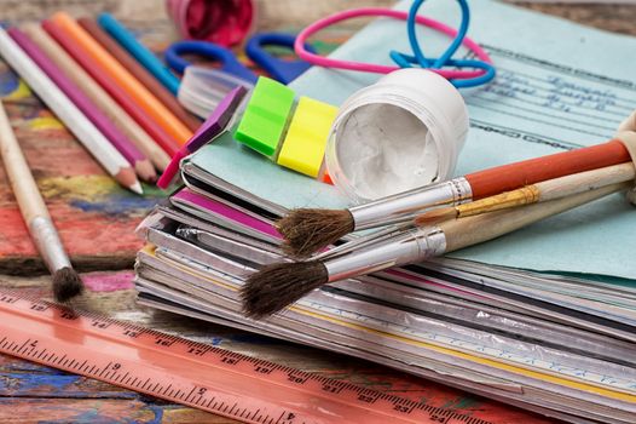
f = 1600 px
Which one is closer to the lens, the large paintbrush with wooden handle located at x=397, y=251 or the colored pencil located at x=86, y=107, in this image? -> the large paintbrush with wooden handle
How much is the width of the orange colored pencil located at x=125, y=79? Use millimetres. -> 7 millimetres
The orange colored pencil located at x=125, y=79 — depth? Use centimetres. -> 67.7 centimetres
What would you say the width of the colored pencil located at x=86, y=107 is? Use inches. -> 0.2 inches
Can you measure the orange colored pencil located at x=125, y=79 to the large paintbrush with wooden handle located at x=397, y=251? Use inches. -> 8.3 inches
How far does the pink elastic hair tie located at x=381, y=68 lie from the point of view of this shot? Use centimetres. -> 62.6 centimetres
